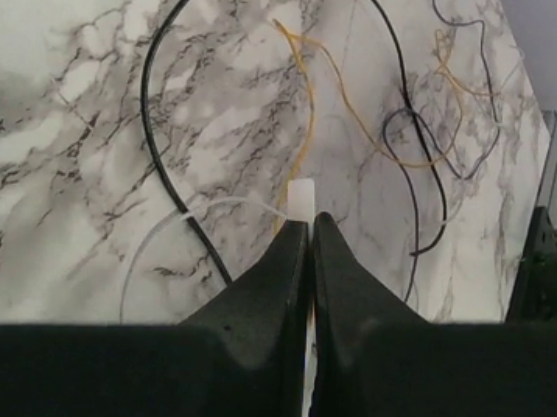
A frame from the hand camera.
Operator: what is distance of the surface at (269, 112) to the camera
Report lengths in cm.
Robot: About 29.7 centimetres.
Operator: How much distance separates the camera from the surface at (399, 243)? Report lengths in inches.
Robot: It's about 14.9 inches away.
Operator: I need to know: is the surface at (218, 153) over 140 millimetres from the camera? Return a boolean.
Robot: true
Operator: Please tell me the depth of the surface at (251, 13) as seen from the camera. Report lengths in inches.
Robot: Roughly 11.7 inches.
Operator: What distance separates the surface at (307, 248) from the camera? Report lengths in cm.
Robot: I'd say 12.2 centimetres.
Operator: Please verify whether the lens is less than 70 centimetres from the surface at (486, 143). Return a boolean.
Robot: true
